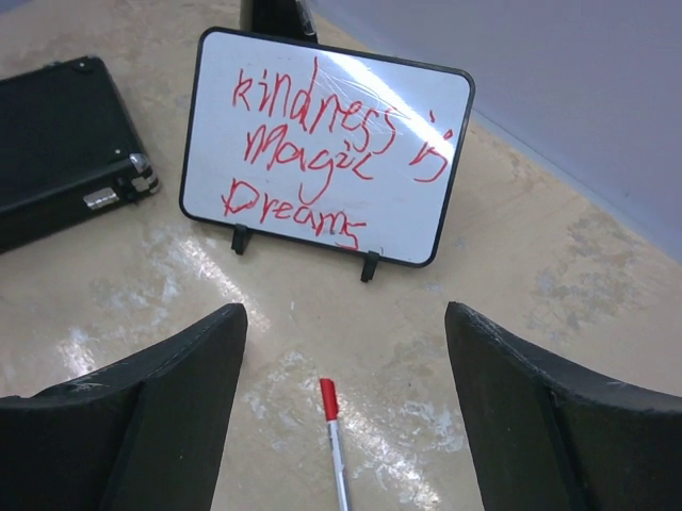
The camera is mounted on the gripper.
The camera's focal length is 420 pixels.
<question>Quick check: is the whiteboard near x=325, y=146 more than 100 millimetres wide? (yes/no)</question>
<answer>Yes</answer>
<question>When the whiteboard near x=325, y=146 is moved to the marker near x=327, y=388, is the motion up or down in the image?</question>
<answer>Down</answer>
